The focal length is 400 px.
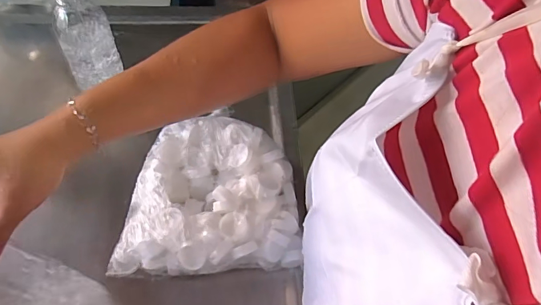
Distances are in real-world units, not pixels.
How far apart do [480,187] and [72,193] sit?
1.552 ft

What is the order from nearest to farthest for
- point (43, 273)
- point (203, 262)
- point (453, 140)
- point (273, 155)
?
point (453, 140)
point (43, 273)
point (203, 262)
point (273, 155)

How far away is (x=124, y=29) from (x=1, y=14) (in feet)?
0.660

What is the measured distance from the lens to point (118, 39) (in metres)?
0.662

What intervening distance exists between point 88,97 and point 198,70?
3.65 inches

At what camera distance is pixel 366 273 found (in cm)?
26.0

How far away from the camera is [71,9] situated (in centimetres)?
42.4

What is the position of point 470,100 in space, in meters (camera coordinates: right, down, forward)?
(0.105, -0.027, 0.211)

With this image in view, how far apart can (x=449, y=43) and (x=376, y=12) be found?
0.069m

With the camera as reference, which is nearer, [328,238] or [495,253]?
[495,253]

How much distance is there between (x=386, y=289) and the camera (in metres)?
0.240

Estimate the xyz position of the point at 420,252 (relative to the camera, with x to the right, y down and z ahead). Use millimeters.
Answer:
(83, 55, 224)

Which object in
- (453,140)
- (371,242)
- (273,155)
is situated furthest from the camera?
(273,155)

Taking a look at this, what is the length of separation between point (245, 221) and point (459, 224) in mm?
289

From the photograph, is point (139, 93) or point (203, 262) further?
point (203, 262)

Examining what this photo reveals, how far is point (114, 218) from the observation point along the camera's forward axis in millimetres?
515

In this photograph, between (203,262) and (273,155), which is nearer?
(203,262)

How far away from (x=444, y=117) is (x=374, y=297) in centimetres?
11.6

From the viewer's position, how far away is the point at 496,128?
196 mm

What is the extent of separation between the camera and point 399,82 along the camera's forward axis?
28.4 centimetres

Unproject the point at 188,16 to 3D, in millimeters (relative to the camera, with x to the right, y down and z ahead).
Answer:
(-141, -233, 691)

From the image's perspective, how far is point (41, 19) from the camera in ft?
2.229

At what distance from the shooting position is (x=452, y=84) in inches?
8.89
